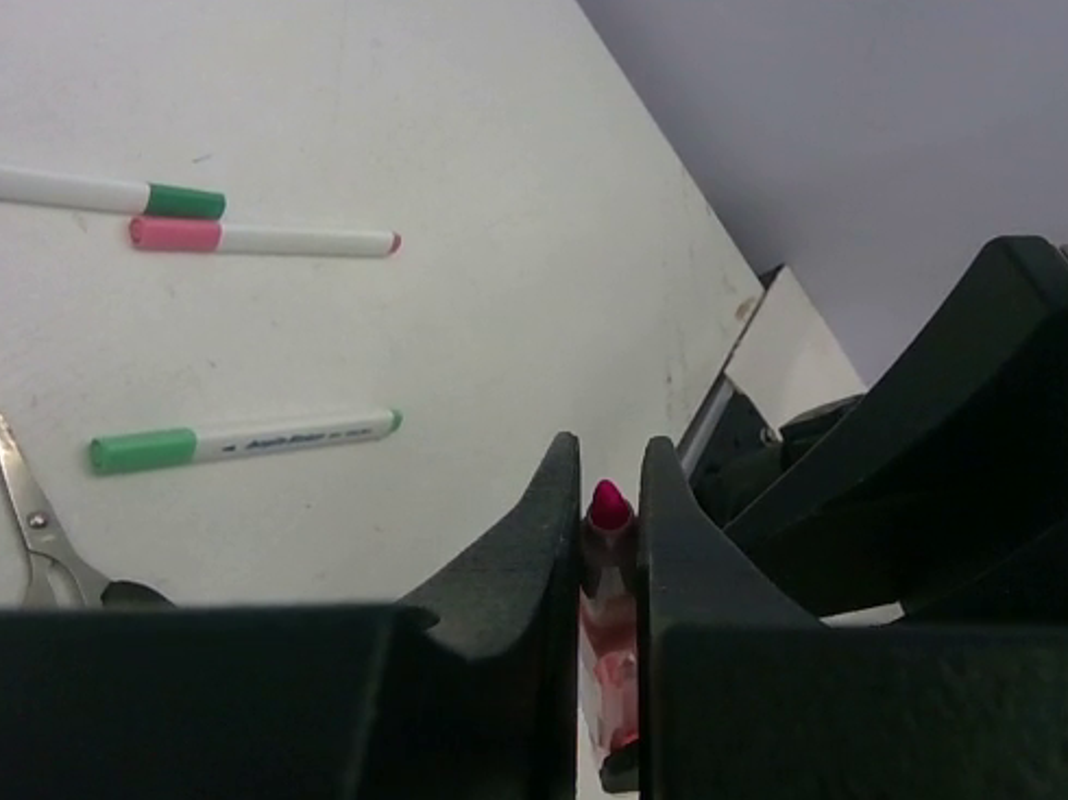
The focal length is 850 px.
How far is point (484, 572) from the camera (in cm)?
8.8
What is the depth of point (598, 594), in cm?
11.8
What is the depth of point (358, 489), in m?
0.354
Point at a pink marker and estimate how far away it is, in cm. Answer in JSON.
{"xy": [153, 232], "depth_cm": 32.0}
